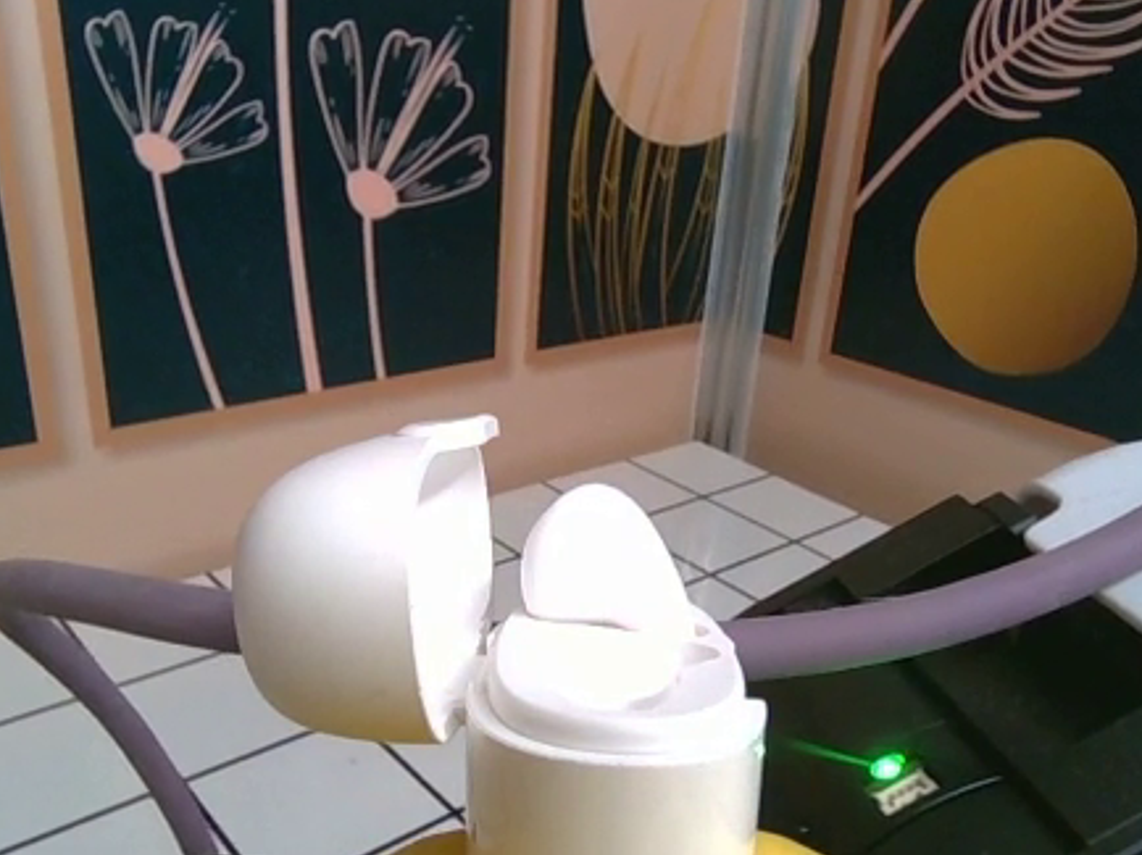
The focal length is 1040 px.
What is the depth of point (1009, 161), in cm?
79.3
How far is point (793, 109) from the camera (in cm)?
91.5
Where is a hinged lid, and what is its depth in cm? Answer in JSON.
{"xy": [364, 551], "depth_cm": 6.6}
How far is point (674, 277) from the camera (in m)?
0.956
